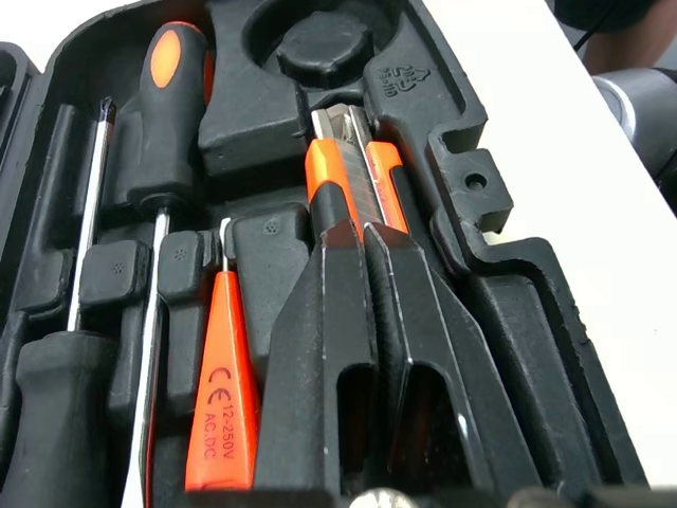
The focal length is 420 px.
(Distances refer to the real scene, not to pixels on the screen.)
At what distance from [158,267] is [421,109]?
0.09 meters

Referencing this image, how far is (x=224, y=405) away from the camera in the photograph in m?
0.09

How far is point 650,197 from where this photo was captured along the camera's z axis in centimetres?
13.9

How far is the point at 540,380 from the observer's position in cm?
8.1

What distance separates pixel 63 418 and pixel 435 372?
0.292ft

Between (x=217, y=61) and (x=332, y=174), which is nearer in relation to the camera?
(x=332, y=174)

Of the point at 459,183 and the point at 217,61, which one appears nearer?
the point at 459,183

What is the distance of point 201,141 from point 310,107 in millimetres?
38

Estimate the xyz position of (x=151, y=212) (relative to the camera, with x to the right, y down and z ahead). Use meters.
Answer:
(-0.059, -0.013, 0.131)

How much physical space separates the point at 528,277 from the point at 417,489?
52mm

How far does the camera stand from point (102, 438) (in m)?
0.10

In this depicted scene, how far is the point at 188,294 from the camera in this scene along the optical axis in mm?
109

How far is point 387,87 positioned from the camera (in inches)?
5.05

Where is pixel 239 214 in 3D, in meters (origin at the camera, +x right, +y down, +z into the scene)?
(-0.033, -0.013, 0.141)

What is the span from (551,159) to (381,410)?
0.13 m

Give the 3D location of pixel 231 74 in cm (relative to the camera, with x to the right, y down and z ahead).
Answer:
(-3.8, -6.3, 14.6)

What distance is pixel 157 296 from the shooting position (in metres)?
0.11

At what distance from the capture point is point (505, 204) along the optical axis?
0.10 m

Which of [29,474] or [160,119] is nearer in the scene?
[29,474]

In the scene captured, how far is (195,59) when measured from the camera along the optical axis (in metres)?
0.15
